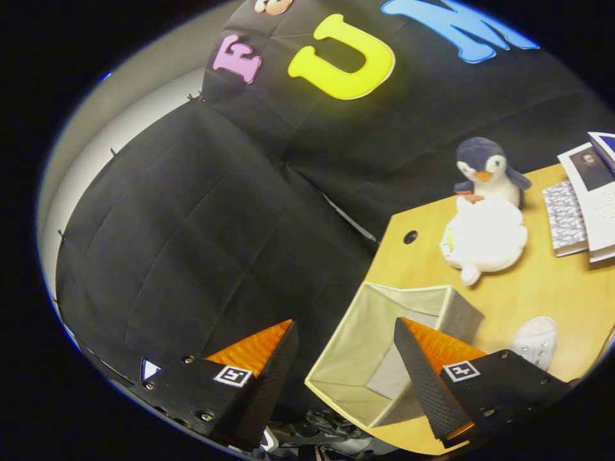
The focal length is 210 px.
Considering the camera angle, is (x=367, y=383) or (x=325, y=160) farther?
(x=325, y=160)

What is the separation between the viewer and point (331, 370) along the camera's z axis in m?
0.30

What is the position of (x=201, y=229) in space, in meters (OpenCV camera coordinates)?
(-0.520, -0.010, 0.934)

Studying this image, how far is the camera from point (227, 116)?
1016 mm

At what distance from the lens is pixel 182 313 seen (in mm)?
808

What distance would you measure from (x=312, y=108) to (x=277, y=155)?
43.5cm

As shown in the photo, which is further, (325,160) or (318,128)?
(325,160)

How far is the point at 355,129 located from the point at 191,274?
97.6cm

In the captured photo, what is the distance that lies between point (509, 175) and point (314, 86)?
65.5 cm

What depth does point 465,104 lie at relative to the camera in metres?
0.31

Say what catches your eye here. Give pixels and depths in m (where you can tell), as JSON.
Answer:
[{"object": "white shoe", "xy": [536, 340]}, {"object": "penguin plush", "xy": [487, 169], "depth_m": 0.254}, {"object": "storage box", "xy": [377, 346], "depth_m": 0.350}, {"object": "white plush toy", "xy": [484, 240], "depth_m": 0.263}, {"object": "wooden table", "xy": [543, 294]}]

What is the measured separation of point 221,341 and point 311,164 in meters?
1.07

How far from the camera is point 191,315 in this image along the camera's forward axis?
2.699ft

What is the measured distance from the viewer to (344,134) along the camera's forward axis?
0.67 meters

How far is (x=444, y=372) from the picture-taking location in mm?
53

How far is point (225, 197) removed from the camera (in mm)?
998

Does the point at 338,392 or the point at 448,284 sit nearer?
the point at 338,392

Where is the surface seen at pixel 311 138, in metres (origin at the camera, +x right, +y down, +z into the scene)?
(0.002, -0.436, 0.798)
